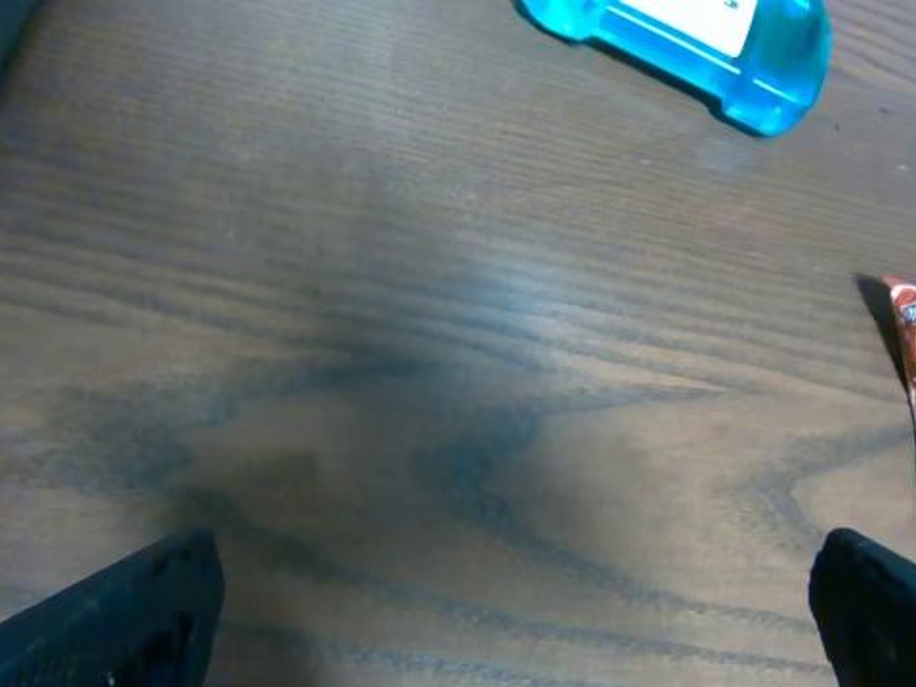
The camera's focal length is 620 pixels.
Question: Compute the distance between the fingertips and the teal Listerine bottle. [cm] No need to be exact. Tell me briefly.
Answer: 24 cm in a straight line.

